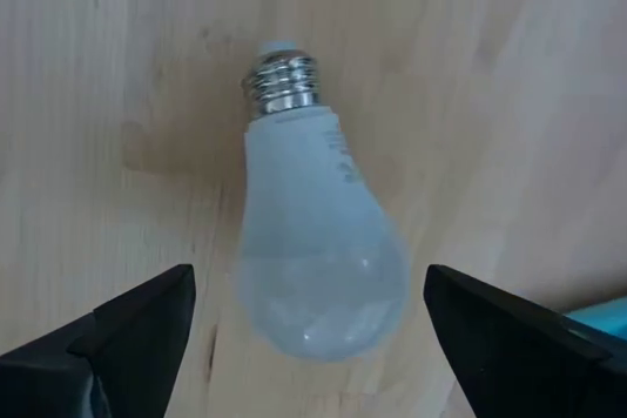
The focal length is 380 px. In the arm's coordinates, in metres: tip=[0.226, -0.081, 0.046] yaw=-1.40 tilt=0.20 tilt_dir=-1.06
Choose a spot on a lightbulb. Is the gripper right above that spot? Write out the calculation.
Lightbulb: pixel (317, 236)
Where the gripper would land: (310, 278)
Gap right in the image: about 0.002 m
Gap up in the image: about 0.012 m
Image right, in the arm's axes = (cos(yaw), sin(yaw)) = (cos(-1.40), sin(-1.40)) = (0.170, -0.985)
Image up, in the arm's axes = (-sin(yaw), cos(yaw)) = (0.985, 0.170)
Move = gap right * image right + gap up * image up = 0.002 * (0.170, -0.985) + 0.012 * (0.985, 0.170) = (0.012, 0.000) m
Goal = tip + move = (0.226, -0.081) + (0.012, 0.000) = (0.238, -0.081) m
Distance to move = sqrt(0.012^2 + 0.000^2) = 0.012 m
Lined up (within 0.02 m)? 0.012 < 0.02, so yes
